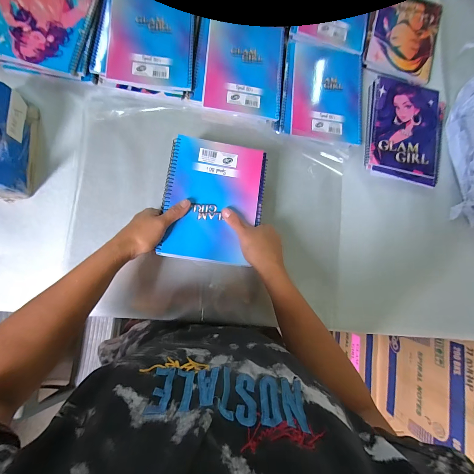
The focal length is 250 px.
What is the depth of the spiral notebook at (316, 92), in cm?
49.9
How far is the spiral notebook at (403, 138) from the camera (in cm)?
52.0
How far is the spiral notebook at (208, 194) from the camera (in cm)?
40.1
